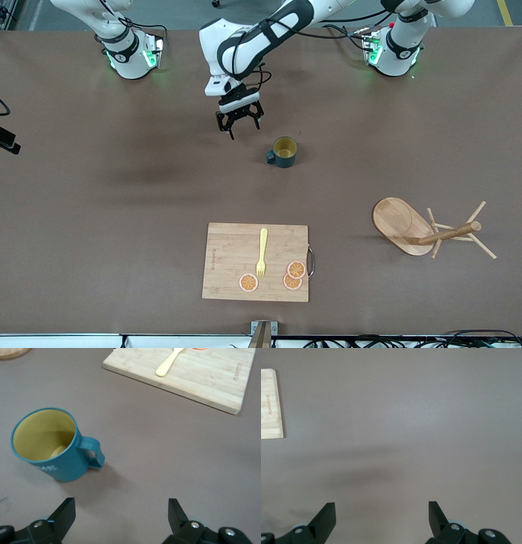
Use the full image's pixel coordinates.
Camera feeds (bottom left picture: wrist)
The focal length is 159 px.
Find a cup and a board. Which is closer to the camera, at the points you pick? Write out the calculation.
Cup: at (49, 446), depth ≈ 27.0 cm
Board: at (203, 380), depth ≈ 35.7 cm
Compare the depths: 27.0 < 35.7
Answer: cup
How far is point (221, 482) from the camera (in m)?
0.27
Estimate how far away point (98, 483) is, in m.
0.27
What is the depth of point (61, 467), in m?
0.21
